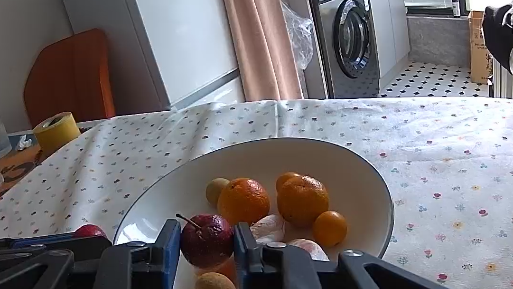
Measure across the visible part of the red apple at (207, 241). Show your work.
Physical size ≈ 2.1 cm
Opposite edges: (207, 213), (207, 269)
Size in the image = 269 − 213 = 56 px
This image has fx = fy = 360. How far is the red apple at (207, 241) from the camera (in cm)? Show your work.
Distance from the camera = focal length × physical size / size in the image = 360 × 2.1 / 56 = 13.5 cm
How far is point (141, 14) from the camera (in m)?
0.990
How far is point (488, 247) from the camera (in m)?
0.183
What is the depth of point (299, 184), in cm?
25.7
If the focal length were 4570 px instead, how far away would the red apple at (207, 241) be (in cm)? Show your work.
Distance from the camera = focal length × physical size / size in the image = 4570 × 2.1 / 56 = 171.4 cm
